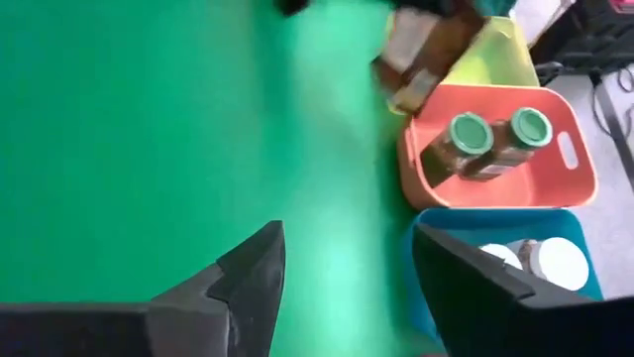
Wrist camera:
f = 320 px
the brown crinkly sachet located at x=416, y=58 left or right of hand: right
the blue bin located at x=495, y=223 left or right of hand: right
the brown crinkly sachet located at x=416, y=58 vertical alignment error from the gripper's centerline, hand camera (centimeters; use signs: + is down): -6
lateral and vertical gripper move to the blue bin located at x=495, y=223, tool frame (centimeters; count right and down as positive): (19, 12)
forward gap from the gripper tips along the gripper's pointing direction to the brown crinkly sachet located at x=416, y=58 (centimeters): 18
